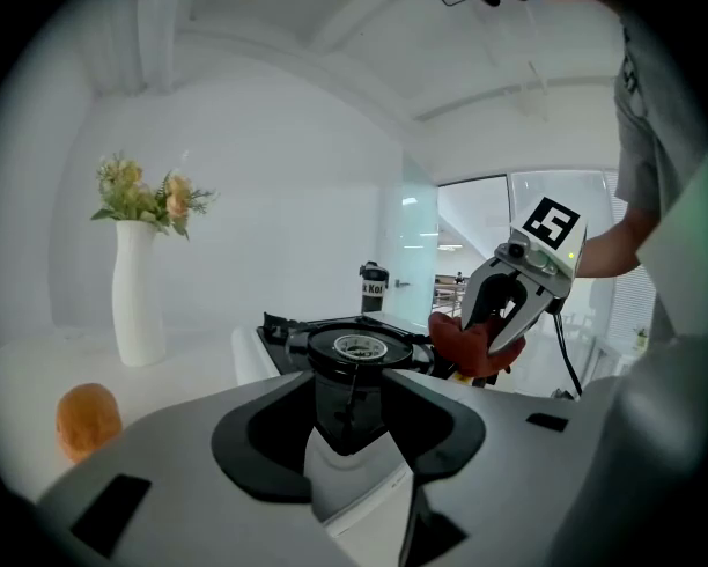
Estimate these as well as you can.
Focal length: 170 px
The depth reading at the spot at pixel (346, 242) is 126.2 centimeters.
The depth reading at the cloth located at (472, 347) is 15.3 centimeters.
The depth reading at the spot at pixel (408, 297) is 184.5 centimeters.
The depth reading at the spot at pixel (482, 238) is 323.2 centimeters.
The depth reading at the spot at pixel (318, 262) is 113.7 centimeters.
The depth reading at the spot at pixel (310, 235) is 107.8 centimeters.
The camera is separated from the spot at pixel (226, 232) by 76.9 centimeters.
